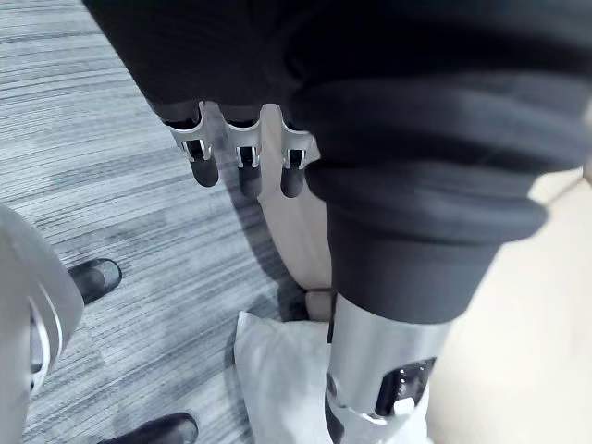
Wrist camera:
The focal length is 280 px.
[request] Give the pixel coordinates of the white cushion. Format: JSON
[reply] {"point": [278, 371]}
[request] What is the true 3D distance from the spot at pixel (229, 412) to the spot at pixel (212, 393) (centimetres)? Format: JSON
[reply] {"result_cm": 5.1}
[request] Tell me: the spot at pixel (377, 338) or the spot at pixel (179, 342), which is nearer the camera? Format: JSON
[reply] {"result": "spot at pixel (377, 338)"}
